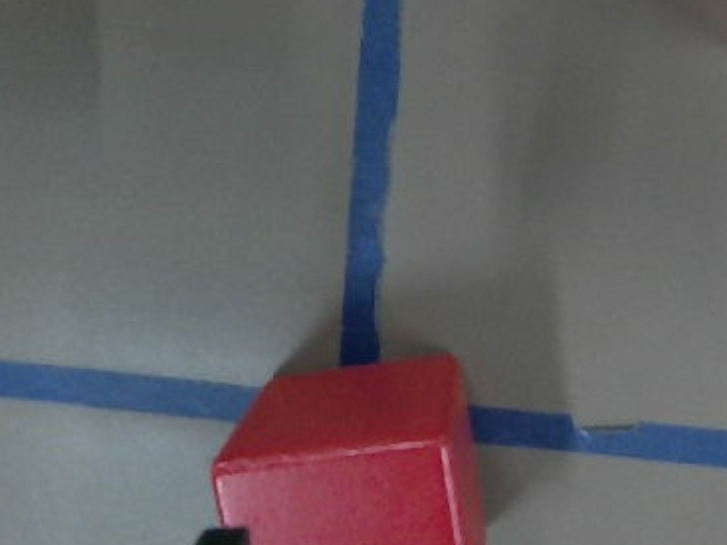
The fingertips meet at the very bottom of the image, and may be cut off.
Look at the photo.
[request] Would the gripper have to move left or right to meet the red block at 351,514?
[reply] Easy: left.
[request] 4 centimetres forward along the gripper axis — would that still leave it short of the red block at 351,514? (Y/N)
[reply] N
